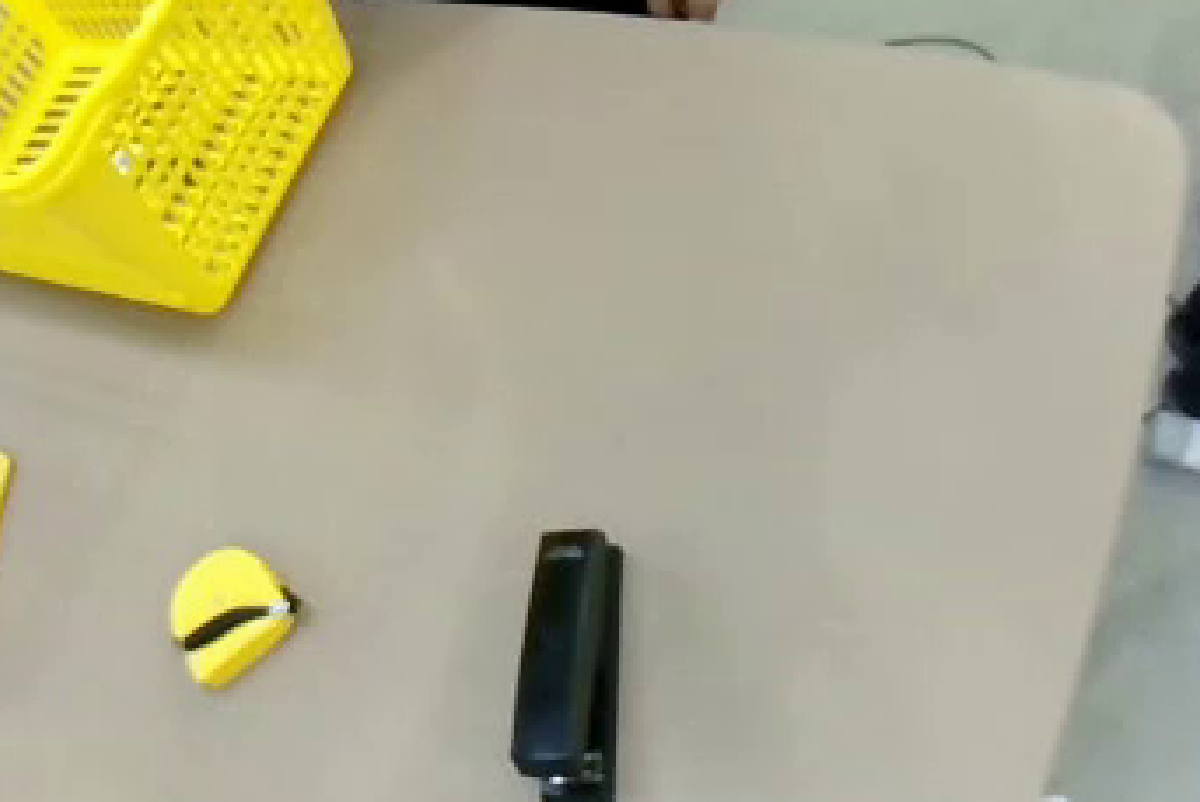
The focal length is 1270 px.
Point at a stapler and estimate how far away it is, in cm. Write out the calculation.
Position in the image: (568, 660)
Endpoints: (518, 666), (616, 670)
Size in pixels = √((616 − 518)² + (670 − 666)²) = 98 px
Physical size ≈ 4.1 cm
Distance = focal length × physical size / size in pixels = 1270 × 4.1 / 98 = 53.1 cm
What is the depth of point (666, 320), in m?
0.62
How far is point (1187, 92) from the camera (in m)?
1.59
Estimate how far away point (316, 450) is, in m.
0.66
